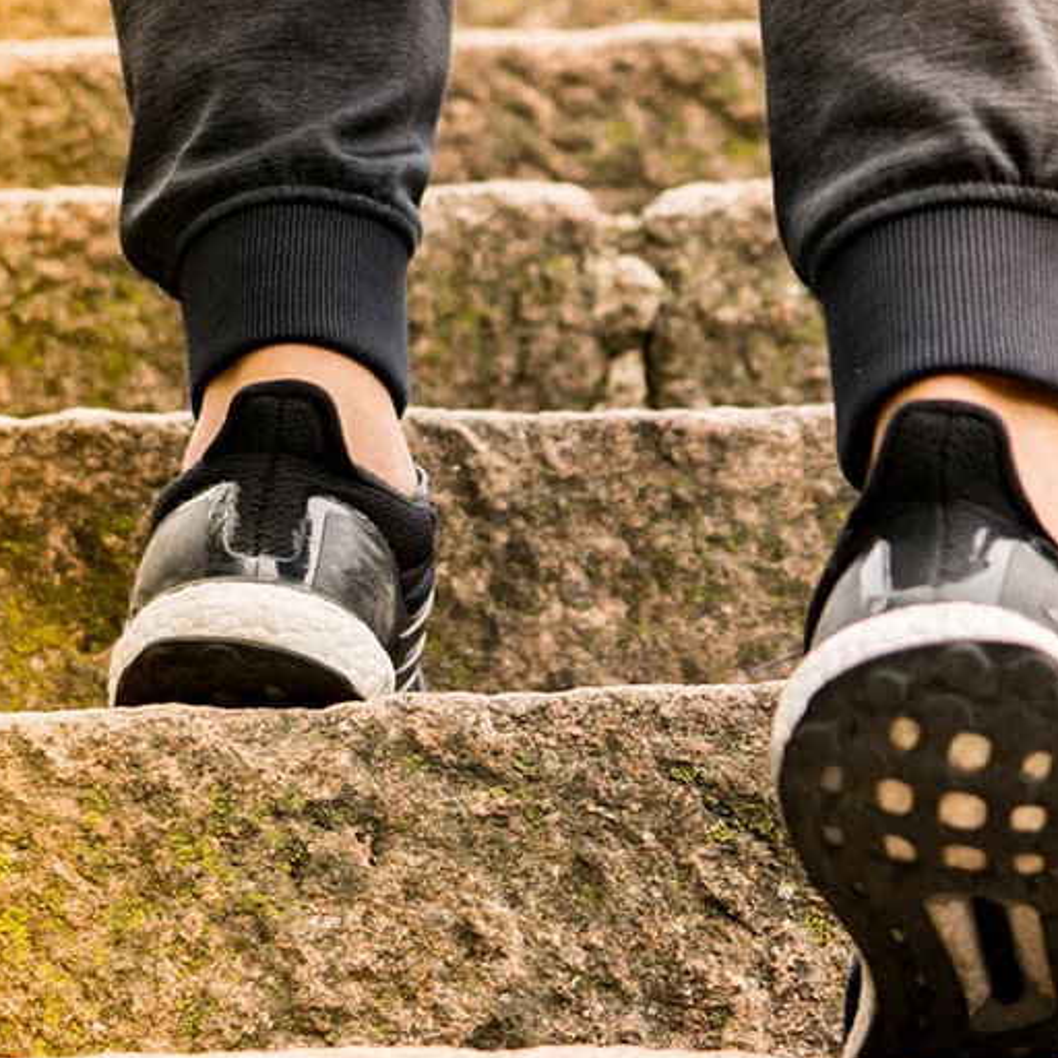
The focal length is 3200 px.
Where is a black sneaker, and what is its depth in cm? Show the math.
Location: (279, 569)
Edge pixels: (180, 699), (354, 465)
Size in the image = √((354 - 180)² + (699 - 465)²) = 292 px
Physical size ≈ 10.3 cm
Depth = focal length × physical size / size in the image = 3200 × 10.3 / 292 = 112.9 cm
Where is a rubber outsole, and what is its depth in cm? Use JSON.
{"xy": [976, 846], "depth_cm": 90.0}
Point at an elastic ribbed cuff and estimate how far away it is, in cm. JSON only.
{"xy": [968, 317], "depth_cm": 95.9}
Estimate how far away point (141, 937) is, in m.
1.095
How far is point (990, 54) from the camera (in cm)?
97.6
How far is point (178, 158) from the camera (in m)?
1.171
